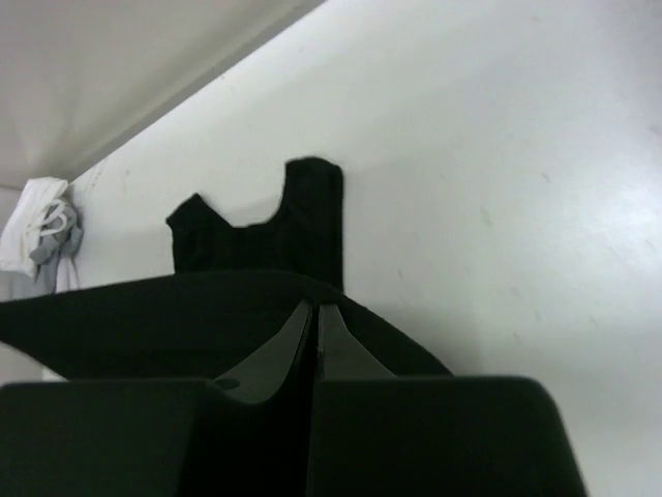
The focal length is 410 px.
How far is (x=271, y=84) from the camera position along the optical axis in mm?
418

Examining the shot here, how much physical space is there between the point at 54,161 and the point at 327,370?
2.591ft

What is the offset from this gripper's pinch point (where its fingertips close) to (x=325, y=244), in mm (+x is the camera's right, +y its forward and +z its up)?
(-2, 208, 26)

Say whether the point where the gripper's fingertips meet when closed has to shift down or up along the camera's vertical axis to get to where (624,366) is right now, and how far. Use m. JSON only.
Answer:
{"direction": "down", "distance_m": 0.047}

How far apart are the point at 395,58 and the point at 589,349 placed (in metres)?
0.26

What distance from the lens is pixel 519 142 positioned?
0.28m

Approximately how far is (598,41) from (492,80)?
2.53 inches

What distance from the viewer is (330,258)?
352 mm

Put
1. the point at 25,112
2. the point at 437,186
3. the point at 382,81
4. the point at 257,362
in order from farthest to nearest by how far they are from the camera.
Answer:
the point at 25,112
the point at 382,81
the point at 437,186
the point at 257,362

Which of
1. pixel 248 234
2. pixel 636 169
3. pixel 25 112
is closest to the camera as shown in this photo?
pixel 636 169

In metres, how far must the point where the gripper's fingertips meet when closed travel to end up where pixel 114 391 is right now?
0.12

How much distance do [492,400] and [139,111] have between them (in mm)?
632

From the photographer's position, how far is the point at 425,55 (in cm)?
32.0

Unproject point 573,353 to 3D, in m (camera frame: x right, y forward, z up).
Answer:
(0.148, 0.247, -0.062)

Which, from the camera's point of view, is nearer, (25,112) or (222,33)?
(222,33)

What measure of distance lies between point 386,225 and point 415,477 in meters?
0.30

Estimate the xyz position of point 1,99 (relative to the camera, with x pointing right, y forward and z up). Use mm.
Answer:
(-420, 510, 193)

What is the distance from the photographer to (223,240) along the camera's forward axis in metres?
0.44

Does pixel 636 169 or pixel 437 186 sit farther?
pixel 437 186

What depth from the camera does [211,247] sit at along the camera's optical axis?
1.465ft

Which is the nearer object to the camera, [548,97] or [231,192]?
[548,97]

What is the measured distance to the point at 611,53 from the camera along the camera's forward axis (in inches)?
9.74

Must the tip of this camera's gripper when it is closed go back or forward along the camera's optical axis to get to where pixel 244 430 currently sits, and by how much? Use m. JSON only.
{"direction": "back", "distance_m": 0.104}

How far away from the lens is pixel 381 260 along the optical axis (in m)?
0.33

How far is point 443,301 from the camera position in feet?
0.97

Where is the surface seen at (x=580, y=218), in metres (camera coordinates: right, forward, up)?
(0.154, 0.250, 0.021)

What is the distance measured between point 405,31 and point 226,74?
225 millimetres
